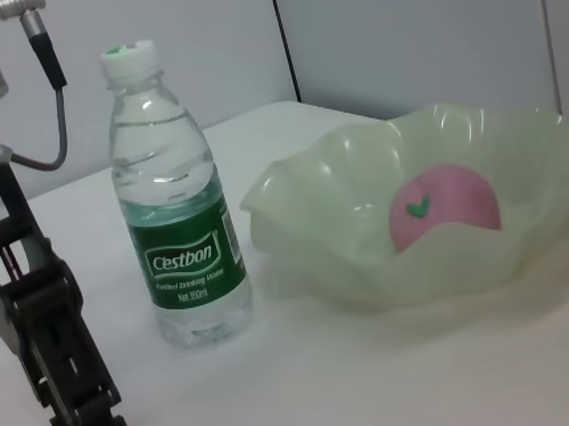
> how big is the bottle lengthwise
(in metres) Roughly is fine.
0.18 m
> How much jaw opening does the bottle require? (in metres) Roughly is fine.
0.06 m
> Give me the depth of the bottle. (in metres) Roughly is fine.
0.44 m
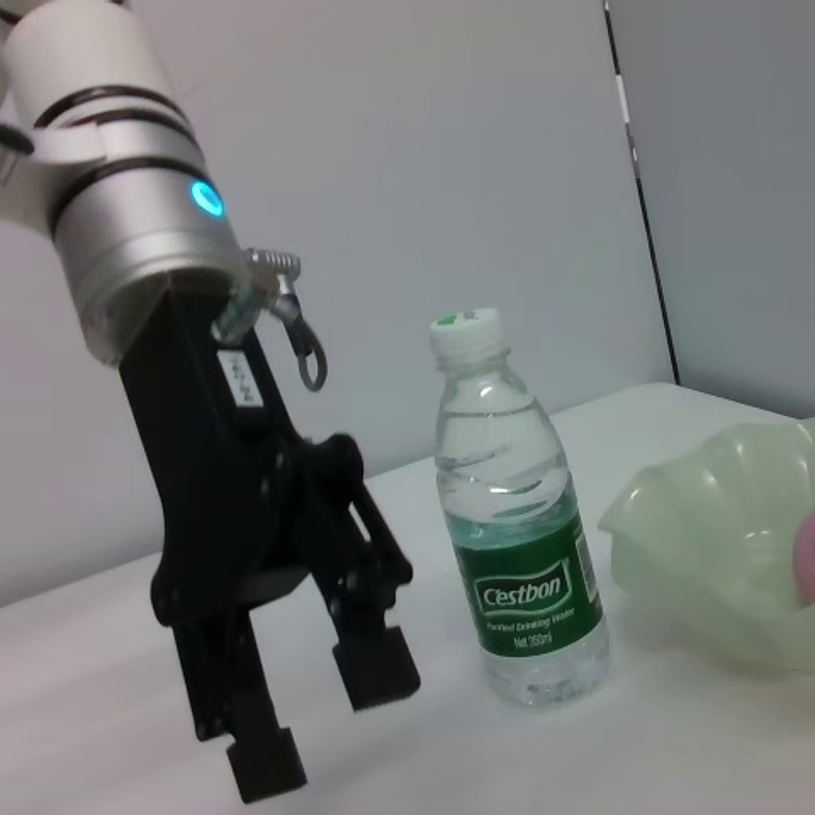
> How much jaw opening does the green label require? (in metres) Roughly is fine.
0.06 m
> Give me the depth of the green label. (in metres) Roughly is fine.
0.44 m
